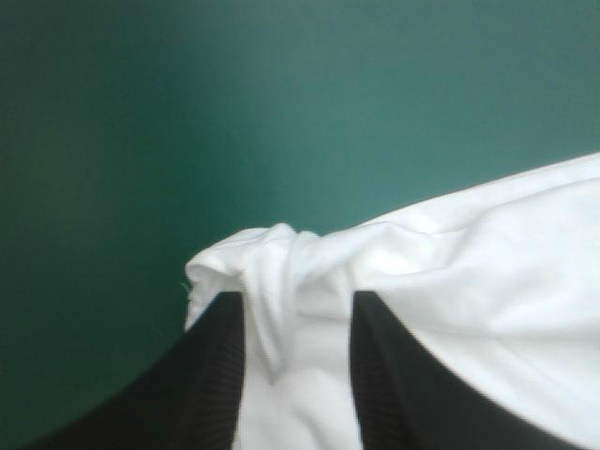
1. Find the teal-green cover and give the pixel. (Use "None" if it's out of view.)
[142, 142]
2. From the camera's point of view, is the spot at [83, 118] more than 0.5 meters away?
Nope
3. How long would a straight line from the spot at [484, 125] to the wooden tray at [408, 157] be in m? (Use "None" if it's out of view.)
None
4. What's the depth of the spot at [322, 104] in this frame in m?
Approx. 0.262 meters
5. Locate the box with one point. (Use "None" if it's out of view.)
None
